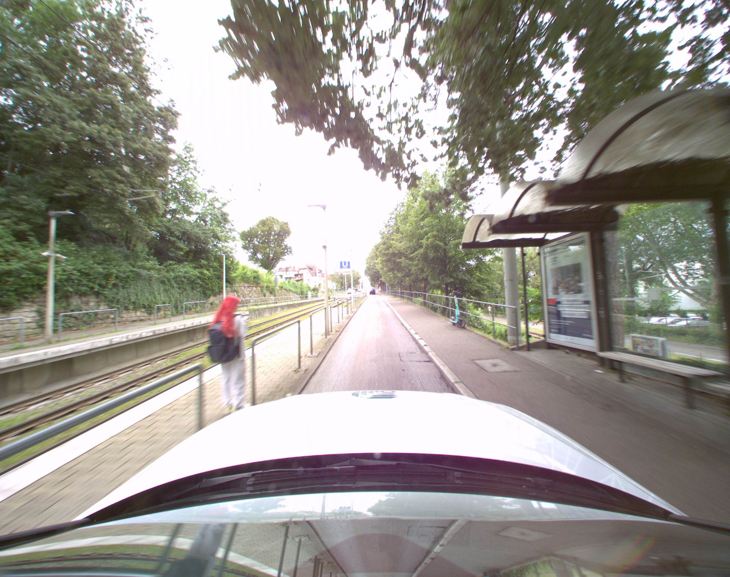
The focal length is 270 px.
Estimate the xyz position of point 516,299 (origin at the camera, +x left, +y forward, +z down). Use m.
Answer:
(-4.12, 7.70, 0.36)

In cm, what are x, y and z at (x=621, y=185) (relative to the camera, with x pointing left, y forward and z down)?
(-266, 289, -106)

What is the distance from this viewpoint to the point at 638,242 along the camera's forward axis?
1080 inches

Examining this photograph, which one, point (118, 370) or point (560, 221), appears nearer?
point (560, 221)

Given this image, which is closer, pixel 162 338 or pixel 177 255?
pixel 162 338

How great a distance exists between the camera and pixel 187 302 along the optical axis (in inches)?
727

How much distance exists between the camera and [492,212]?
14.6ft

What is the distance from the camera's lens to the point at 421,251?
524 inches

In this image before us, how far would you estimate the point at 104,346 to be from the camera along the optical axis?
908cm

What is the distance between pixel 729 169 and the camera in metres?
2.74

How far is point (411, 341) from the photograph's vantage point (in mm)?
7996

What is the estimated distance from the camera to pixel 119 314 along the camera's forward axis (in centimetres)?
1355

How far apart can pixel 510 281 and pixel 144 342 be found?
46.6 ft

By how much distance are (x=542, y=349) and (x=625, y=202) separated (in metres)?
3.73

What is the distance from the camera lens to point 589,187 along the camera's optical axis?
2866 millimetres

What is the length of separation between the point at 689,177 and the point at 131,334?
1462 cm

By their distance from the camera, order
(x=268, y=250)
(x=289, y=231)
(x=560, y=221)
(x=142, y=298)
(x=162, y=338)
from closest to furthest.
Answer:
(x=560, y=221)
(x=162, y=338)
(x=142, y=298)
(x=268, y=250)
(x=289, y=231)

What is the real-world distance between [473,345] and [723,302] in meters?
4.13

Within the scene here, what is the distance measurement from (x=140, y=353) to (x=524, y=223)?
14.3m

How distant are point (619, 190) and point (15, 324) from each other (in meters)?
16.8

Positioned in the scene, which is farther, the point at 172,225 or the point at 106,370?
the point at 172,225

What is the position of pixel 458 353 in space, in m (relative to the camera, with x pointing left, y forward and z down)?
(-1.93, 5.99, 1.44)

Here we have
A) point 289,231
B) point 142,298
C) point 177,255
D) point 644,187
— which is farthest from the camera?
point 289,231
